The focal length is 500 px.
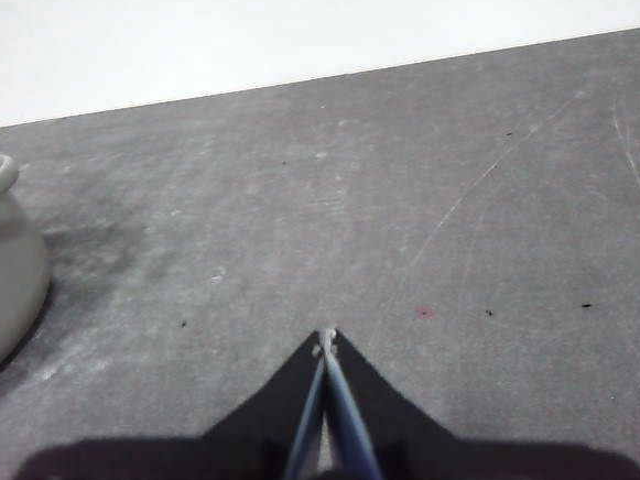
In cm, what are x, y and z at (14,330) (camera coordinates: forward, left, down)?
(32.0, 19.4, 5.8)

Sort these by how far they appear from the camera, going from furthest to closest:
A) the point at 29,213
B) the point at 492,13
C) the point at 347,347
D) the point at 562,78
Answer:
the point at 492,13, the point at 562,78, the point at 29,213, the point at 347,347

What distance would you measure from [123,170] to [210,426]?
409 mm

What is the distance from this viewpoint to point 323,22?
708 millimetres

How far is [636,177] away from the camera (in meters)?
0.374

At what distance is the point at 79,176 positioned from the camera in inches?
23.28

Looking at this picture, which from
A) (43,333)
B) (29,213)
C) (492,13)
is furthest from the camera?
(492,13)

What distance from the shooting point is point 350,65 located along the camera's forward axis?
73.6 cm

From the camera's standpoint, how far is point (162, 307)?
0.354 metres

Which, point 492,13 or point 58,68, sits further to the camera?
point 58,68

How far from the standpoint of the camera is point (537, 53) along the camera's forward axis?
25.85 inches

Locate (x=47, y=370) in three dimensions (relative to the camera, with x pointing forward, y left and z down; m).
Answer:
(0.321, 0.174, 0.084)

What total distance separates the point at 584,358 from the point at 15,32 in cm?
86.9

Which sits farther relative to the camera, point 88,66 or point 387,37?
point 88,66

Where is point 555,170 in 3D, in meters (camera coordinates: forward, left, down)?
(0.405, -0.192, -0.057)

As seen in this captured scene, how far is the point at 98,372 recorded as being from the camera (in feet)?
1.019

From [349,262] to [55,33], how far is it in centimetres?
66.4

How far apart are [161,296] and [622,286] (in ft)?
0.990

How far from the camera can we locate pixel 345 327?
0.993 ft

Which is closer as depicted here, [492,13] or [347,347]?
[347,347]

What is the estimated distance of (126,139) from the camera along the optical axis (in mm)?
673

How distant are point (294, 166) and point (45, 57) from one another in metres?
0.525
